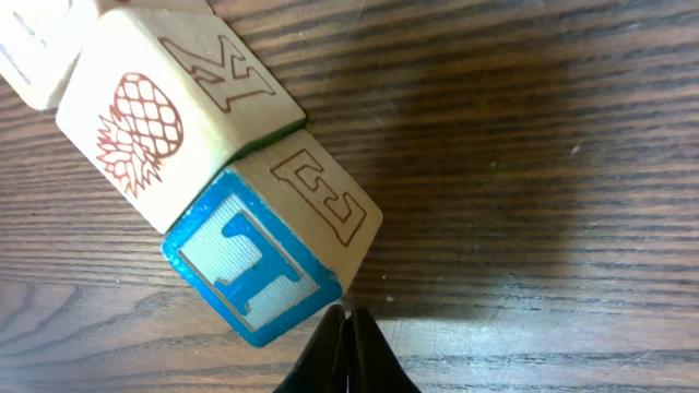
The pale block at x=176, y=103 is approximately four centimetres in width.
